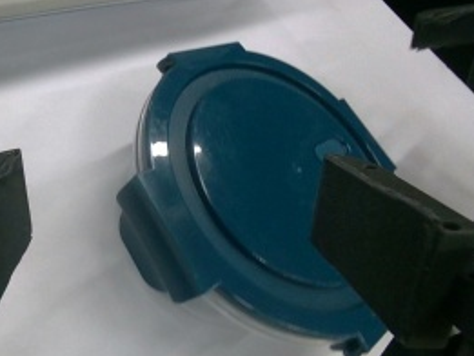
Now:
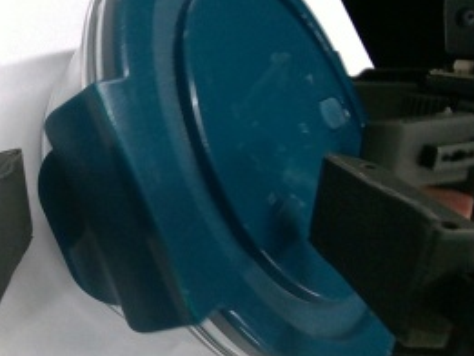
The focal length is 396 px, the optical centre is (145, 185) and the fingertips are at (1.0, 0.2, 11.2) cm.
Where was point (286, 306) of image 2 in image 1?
[280, 289]
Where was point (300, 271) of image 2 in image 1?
[293, 267]
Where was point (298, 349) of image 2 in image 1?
[292, 315]
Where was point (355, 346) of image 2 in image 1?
[347, 317]
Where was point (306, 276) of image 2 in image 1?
[301, 271]
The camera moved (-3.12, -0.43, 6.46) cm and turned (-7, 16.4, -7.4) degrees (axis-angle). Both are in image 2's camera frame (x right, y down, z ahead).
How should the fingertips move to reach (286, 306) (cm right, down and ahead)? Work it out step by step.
Same point in image 1: (280, 289)
Lens distortion: small
With the camera's turn undone = (280, 289) rotated by (7, -16.4, 7.4) degrees = (150, 243)
Parallax in x = 150 - 286 = -136 px
Pixels from centre = 150 - 145 = 5 px
Depth = (focal length * move right - pixels from centre * move ahead) / parallax = (396 * (-3.12) - 5 * 6.46) / (-136) = (-1235.52 - 32.3) / (-136) = -1267.82 / (-136) = 9.3 cm
Right of the camera = (x - centre x) * depth / focal length = (286 - 145) * 9.3 / 396 = 3.3 cm
Down from the camera = (y - centre y) * depth / focal length = (306 - 185) * 9.3 / 396 = 2.8 cm
From the fingertips = (right, down, depth) - fingertips = (3.3, 2.8, 9.3) - (1.0, 0.2, 11.2) = (2.3, 2.6, -1.9) cm
Between the fingers? no
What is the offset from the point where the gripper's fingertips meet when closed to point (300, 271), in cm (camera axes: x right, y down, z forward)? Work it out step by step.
Same point in image 1: (293, 267)
Lens distortion: small
With the camera's turn undone = (293, 267) rotated by (7, -16.4, 7.4) degrees = (164, 224)
Parallax in x = 164 - 300 = -136 px
Pixels from centre = 164 - 145 = 19 px
Depth = (focal length * move right - pixels from centre * move ahead) / parallax = (396 * (-3.12) - 19 * 6.46) / (-136) = (-1235.52 - 122.74) / (-136) = -1358.26 / (-136) = 10.0 cm
Right of the camera = (x - centre x) * depth / focal length = (300 - 145) * 10.0 / 396 = 3.9 cm
Down from the camera = (y - centre y) * depth / focal length = (271 - 185) * 10.0 / 396 = 2.2 cm
From the fingertips = (right, down, depth) - fingertips = (3.9, 2.2, 10.0) - (1.0, 0.2, 11.2) = (2.9, 2.0, -1.2) cm
Between the fingers? maybe
